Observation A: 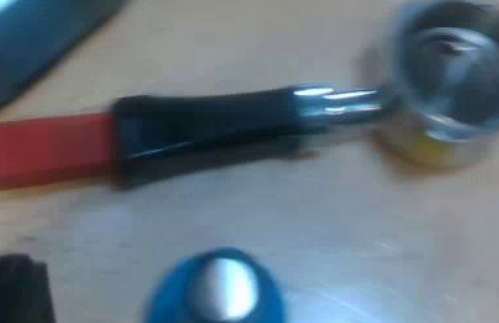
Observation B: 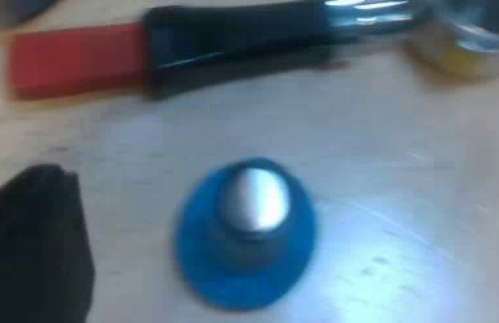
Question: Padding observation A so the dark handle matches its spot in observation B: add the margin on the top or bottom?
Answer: bottom

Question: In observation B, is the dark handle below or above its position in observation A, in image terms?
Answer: above

